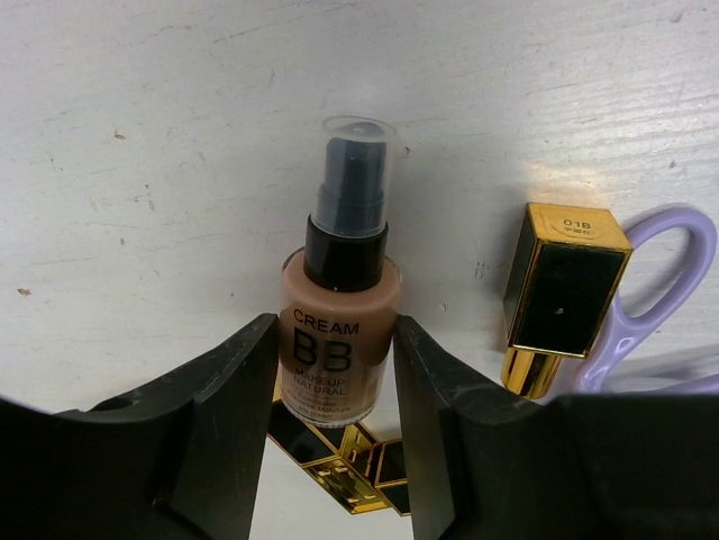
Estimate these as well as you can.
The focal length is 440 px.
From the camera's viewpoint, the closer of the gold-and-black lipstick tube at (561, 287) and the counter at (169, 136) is the gold-and-black lipstick tube.
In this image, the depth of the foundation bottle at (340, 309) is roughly 0.12 m.
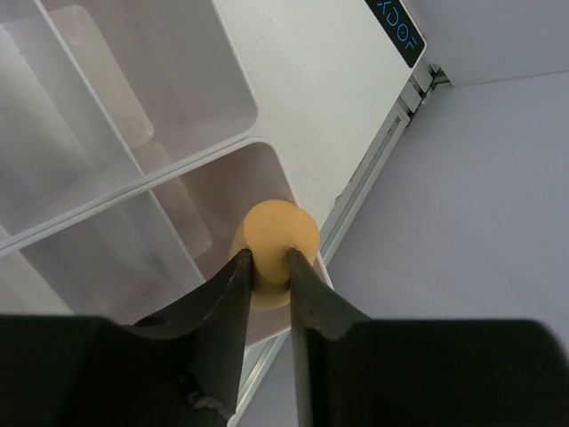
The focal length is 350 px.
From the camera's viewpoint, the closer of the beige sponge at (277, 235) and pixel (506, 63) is the beige sponge at (277, 235).
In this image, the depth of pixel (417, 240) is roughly 0.34 m.
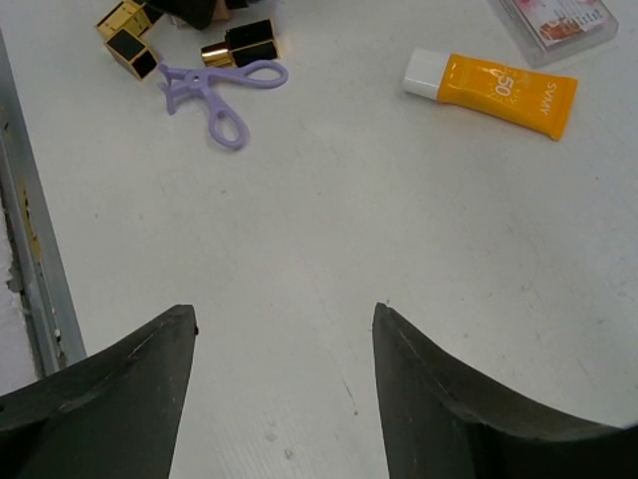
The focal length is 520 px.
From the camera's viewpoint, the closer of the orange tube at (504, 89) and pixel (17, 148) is the orange tube at (504, 89).
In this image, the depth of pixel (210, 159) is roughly 0.40 m.
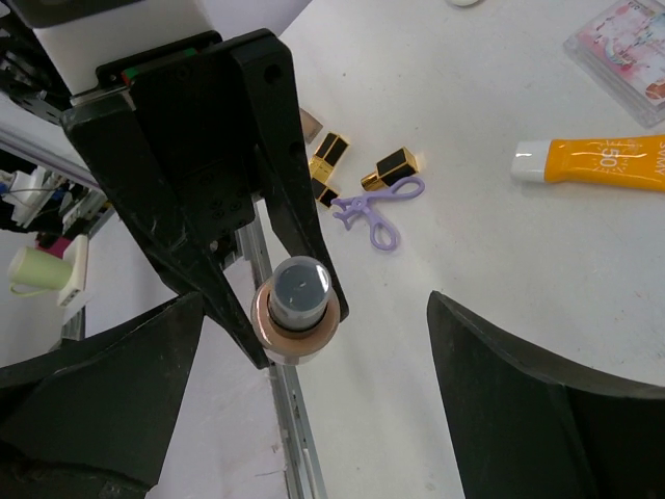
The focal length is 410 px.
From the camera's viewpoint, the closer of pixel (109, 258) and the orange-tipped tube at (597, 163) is the orange-tipped tube at (597, 163).
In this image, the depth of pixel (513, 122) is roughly 0.38 m.
